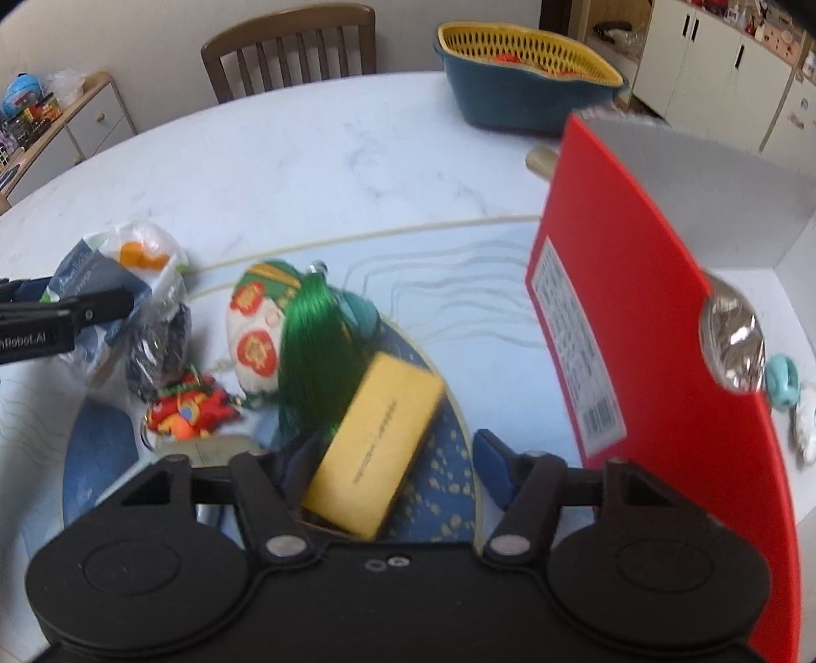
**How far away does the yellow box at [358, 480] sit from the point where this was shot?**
12.2 centimetres

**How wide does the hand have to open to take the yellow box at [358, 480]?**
2.8 centimetres

